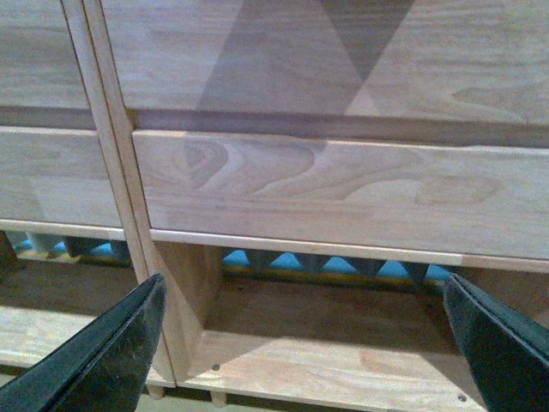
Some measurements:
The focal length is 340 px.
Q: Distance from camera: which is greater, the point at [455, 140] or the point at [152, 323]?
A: The point at [455, 140]
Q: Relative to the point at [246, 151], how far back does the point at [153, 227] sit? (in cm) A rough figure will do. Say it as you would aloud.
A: Eight centimetres
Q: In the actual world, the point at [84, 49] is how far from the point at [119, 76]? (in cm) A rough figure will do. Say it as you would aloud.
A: Four centimetres
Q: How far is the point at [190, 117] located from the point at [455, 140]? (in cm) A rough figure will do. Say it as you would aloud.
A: Twenty-seven centimetres
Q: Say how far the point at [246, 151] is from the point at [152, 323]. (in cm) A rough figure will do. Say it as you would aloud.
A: Twenty-nine centimetres
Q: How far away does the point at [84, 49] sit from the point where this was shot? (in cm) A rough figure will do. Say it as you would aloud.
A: Thirty-three centimetres
